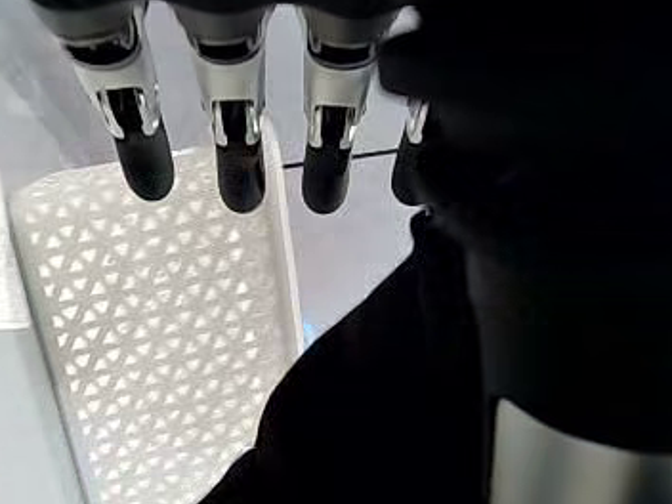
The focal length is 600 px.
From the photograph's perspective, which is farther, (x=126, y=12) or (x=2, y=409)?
(x=2, y=409)

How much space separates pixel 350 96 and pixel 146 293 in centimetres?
22.1

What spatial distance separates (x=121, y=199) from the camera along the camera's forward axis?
0.32 meters

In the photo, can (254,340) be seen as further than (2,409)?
Yes

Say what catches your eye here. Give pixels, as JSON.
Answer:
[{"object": "white lattice laundry basket", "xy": [151, 354]}]

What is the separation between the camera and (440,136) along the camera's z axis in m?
0.07

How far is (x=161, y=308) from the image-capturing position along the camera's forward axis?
0.33m

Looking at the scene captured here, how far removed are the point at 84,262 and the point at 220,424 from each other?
122 mm

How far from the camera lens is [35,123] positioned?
400 mm

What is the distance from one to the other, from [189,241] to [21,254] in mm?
86

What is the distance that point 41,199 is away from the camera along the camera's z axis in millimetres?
315

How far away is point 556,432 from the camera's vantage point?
0.07 meters

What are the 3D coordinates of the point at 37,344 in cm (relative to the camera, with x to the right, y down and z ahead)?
(-15.8, 4.9, 30.5)

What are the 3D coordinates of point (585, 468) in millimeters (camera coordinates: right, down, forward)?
(30, 26, 71)

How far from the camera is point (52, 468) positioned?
0.936ft

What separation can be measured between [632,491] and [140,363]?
30.2cm

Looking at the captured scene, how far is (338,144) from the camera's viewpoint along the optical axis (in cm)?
16.4

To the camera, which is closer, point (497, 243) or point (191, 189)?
point (497, 243)
